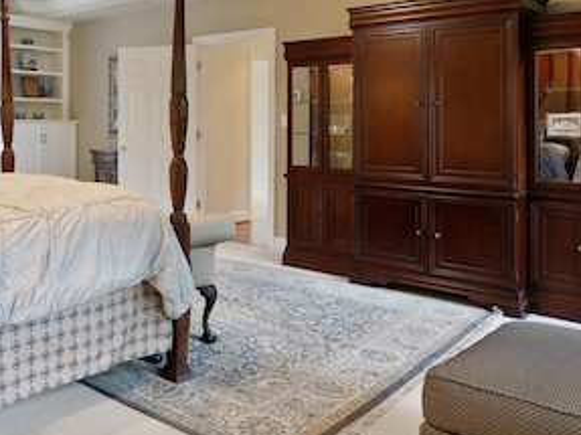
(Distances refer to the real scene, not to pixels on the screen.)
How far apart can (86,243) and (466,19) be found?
2.99 meters

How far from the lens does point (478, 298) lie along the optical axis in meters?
4.40

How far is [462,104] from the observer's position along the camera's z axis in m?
4.30

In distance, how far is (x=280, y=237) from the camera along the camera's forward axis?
602 cm

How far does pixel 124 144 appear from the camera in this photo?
22.5 feet

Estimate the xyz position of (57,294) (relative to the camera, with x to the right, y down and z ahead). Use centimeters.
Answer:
(-89, 29, 233)

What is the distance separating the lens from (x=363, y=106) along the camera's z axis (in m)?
4.71

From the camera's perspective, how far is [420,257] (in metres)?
4.62

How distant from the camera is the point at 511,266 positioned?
14.0 feet

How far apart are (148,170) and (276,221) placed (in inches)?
67.2

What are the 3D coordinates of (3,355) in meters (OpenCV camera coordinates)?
(-1.10, 0.53, 2.33)

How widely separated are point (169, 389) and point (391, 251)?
2.33 meters

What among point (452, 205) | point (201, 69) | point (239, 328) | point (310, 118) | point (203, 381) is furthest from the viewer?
point (201, 69)

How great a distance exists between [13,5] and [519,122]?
5749mm

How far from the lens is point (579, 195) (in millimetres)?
4143

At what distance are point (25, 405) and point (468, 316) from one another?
2709 mm

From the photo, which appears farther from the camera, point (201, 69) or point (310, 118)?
point (201, 69)

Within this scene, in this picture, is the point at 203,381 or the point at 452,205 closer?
the point at 203,381

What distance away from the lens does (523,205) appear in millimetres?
4247

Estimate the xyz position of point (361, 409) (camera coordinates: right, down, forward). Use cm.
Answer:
(27, 79, 281)

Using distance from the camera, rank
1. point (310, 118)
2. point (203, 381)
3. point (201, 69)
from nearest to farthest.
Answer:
point (203, 381) < point (310, 118) < point (201, 69)

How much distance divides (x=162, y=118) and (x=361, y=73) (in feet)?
8.79

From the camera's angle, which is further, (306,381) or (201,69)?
(201,69)
